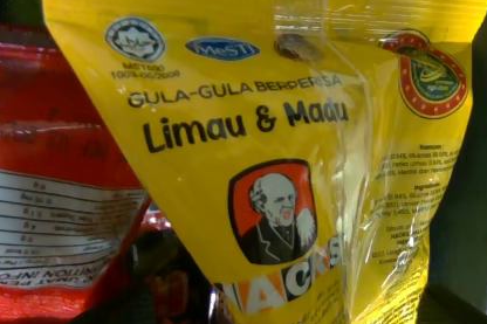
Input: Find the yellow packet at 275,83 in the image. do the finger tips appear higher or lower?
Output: lower
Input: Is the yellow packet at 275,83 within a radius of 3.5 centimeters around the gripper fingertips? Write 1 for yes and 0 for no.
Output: 0
